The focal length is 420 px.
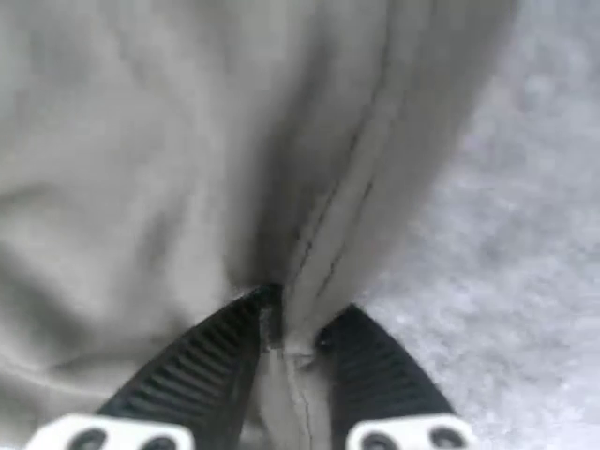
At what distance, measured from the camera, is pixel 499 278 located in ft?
0.370

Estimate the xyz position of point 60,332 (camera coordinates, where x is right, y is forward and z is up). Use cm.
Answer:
(-7.9, 13.5, -3.4)

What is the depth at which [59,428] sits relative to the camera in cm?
7.0

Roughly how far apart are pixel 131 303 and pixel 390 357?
0.084 metres

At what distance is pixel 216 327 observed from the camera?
10.6cm

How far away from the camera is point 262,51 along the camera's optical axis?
0.097m

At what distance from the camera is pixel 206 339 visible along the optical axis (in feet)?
0.332

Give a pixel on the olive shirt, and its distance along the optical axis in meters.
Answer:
(142, 142), 0.111 meters

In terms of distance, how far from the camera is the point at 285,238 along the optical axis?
123 mm

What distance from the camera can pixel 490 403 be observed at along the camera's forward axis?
0.140 m

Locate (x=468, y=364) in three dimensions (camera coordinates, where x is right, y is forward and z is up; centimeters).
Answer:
(4.9, 13.0, -4.3)

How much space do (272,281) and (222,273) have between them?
15 mm

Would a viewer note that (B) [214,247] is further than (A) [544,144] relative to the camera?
Yes

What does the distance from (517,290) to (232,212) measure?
0.081 metres

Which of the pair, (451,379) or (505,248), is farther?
(451,379)

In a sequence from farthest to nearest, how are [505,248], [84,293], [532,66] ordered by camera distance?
[84,293], [505,248], [532,66]

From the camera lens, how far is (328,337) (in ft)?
0.351

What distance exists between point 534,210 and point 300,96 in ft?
0.205
